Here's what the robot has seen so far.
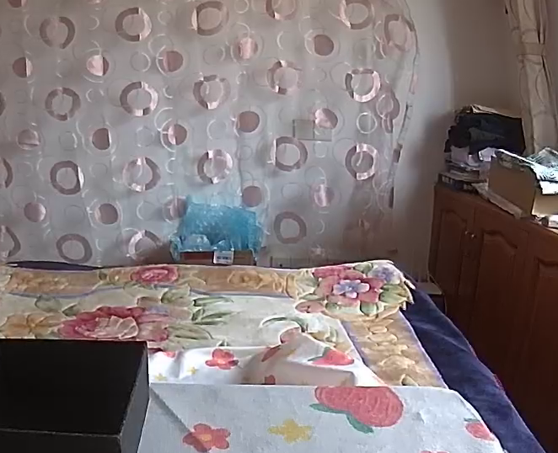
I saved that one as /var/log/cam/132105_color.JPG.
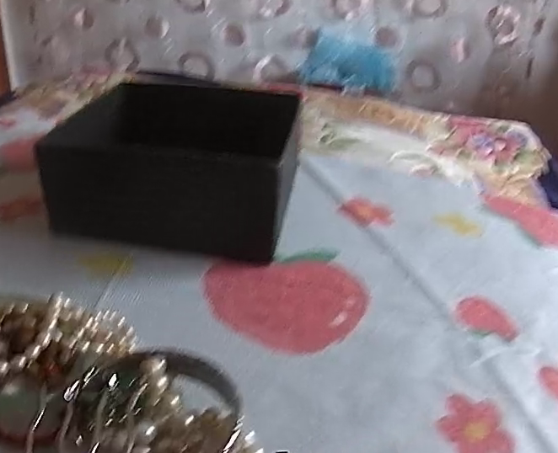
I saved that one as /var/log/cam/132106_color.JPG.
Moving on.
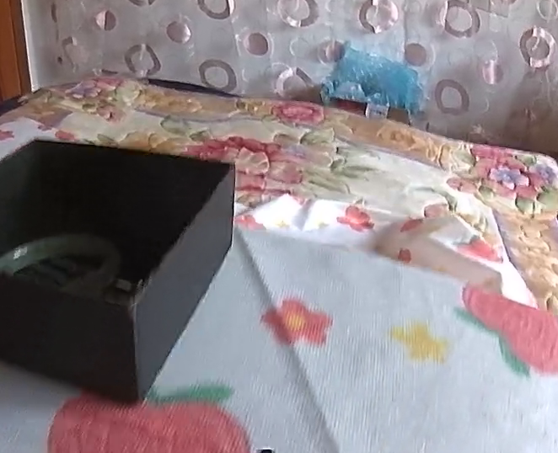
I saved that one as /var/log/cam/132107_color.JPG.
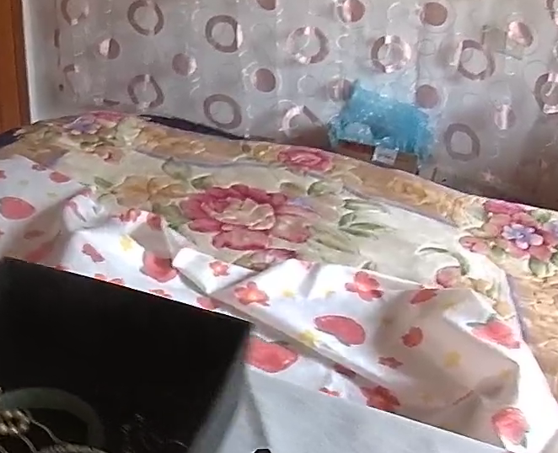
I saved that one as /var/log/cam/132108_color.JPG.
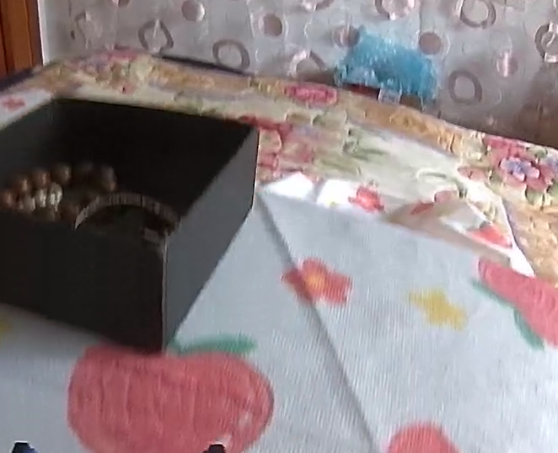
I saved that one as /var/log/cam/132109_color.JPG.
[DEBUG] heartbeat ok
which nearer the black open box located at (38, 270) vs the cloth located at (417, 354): black open box
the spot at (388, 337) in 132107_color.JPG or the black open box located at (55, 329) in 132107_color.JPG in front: black open box located at (55, 329) in 132107_color.JPG
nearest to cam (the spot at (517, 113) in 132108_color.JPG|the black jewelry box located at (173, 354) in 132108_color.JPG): black jewelry box located at (173, 354) in 132108_color.JPG
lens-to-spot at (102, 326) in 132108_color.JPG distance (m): 0.22
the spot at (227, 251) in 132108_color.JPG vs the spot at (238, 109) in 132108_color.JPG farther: spot at (238, 109) in 132108_color.JPG
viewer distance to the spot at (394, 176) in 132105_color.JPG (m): 2.29
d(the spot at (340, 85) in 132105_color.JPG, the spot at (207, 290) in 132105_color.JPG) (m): 1.19
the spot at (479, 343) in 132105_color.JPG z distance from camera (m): 1.89
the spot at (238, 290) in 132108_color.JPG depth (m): 0.78
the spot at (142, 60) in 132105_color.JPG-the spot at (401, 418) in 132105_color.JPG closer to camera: spot at (401, 418) in 132105_color.JPG
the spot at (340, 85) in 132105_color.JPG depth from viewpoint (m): 2.17
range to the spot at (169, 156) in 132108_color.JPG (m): 1.27
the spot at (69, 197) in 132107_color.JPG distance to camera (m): 0.29
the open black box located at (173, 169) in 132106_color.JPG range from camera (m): 0.24
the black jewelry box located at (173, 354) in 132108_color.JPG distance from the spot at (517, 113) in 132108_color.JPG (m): 1.93
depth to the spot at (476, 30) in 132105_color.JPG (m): 2.21
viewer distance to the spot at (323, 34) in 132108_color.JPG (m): 1.88
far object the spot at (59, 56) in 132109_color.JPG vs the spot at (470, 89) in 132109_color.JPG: spot at (59, 56) in 132109_color.JPG
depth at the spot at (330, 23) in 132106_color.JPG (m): 2.04
